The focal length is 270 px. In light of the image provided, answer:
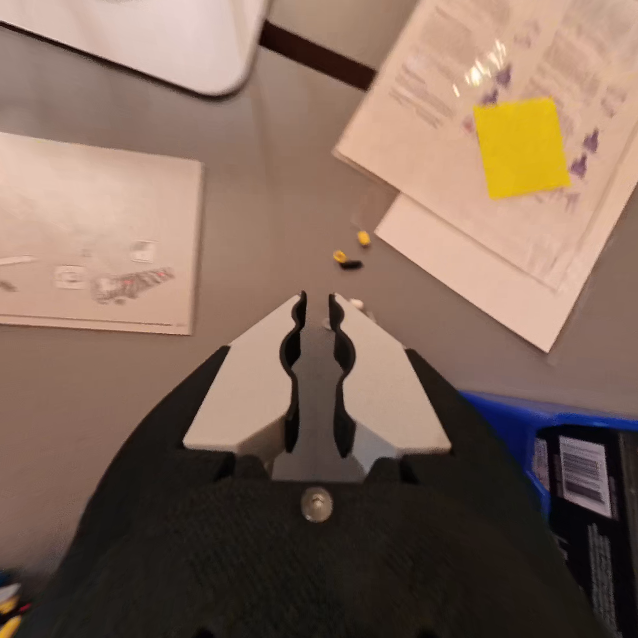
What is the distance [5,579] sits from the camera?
17.6cm

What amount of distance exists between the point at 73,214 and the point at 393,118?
247mm

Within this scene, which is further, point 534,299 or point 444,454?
point 534,299

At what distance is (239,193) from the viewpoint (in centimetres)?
20.0

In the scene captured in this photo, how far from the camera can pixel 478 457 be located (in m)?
0.062

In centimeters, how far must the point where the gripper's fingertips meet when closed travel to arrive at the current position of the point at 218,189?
11.9

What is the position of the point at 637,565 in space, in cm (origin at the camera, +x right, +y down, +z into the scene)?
(14.5, 11.2, 12.2)

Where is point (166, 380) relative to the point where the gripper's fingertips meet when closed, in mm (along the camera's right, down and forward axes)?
(-109, 59, 40)

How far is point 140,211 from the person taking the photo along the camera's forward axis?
190 millimetres

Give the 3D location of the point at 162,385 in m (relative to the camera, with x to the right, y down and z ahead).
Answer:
(-0.112, 0.048, 0.192)

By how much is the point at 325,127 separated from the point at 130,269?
181 millimetres

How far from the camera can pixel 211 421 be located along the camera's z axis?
0.226 feet

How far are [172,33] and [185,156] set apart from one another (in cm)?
8.6

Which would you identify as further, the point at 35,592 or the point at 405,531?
the point at 35,592

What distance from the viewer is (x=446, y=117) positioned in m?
0.221

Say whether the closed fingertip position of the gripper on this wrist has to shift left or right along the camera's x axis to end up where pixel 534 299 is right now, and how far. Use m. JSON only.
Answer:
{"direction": "right", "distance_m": 0.184}

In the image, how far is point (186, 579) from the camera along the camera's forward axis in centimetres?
4.1

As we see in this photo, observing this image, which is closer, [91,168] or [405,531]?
[405,531]

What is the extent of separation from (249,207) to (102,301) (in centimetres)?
12.2

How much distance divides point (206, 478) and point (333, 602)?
33 mm

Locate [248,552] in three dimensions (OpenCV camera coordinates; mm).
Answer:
(-12, 38, 44)

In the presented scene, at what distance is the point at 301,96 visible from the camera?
20.7 cm

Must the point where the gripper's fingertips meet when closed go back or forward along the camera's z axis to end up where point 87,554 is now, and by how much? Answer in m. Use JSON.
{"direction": "back", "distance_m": 0.106}

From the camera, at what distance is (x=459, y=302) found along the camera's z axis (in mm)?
222
